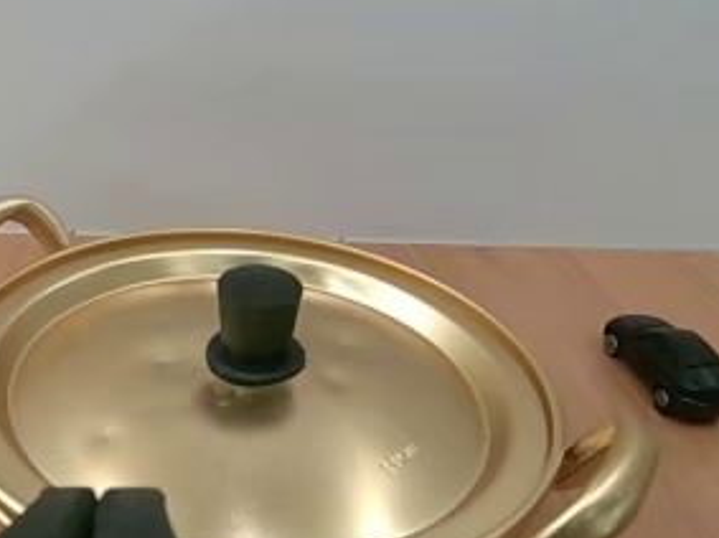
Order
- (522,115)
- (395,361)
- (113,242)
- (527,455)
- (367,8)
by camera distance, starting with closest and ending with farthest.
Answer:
1. (527,455)
2. (395,361)
3. (113,242)
4. (367,8)
5. (522,115)

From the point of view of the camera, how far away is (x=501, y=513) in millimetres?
240

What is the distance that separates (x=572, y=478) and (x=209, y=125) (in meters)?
0.276

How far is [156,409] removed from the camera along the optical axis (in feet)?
0.831

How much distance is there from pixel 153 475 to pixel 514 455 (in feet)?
0.306

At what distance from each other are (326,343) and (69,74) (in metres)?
0.226

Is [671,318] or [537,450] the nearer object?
[537,450]

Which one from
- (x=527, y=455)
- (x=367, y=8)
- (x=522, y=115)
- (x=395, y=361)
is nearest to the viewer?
(x=527, y=455)

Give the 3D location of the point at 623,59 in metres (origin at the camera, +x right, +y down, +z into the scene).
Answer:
(0.125, -0.101, 0.500)

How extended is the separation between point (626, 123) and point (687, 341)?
134mm

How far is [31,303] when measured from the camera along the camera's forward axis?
0.946 ft

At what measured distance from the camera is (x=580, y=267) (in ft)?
1.731

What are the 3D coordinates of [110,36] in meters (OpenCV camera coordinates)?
(-0.114, -0.106, 0.441)

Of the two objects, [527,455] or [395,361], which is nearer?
[527,455]

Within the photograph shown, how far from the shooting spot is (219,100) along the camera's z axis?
467 millimetres

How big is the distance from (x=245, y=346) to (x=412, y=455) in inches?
2.05

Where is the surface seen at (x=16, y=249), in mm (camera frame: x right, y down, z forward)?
(-167, -9, 464)

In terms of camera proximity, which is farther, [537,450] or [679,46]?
[679,46]

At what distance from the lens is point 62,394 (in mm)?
257

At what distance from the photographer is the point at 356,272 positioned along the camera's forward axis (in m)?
0.338

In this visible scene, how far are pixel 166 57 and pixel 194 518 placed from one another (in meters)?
0.278

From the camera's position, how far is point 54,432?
0.244m

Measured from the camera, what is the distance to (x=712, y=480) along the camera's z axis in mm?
386
